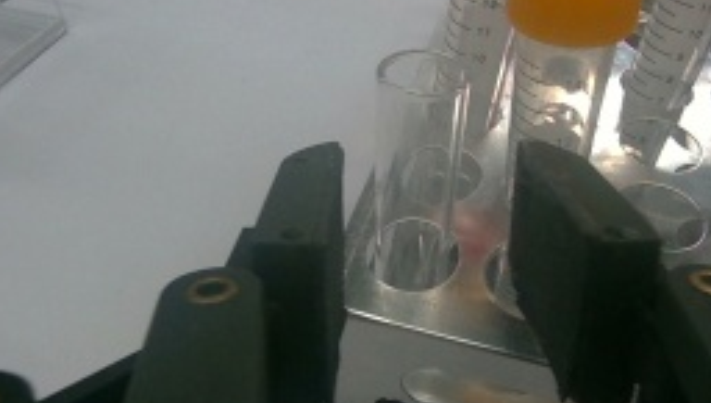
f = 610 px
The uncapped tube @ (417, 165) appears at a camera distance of 91 millimeters.
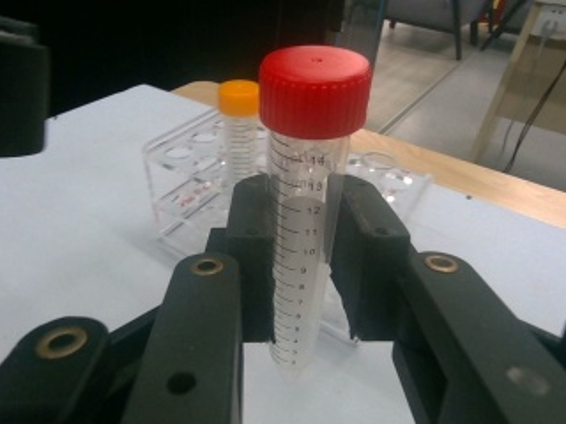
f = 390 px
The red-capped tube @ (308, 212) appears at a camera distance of 82 millimeters.
